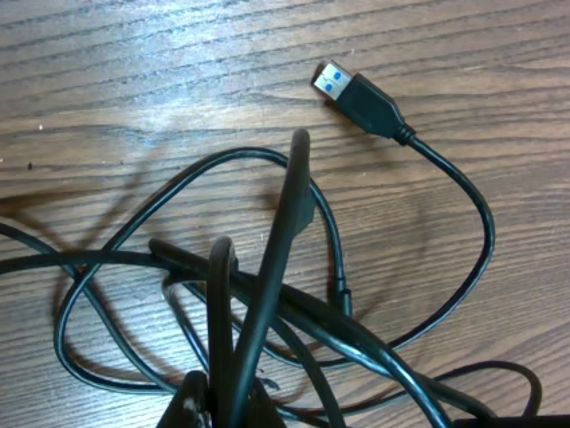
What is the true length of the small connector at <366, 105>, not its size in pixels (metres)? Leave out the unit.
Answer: 0.051
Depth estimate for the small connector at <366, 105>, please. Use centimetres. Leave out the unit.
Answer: 18.7
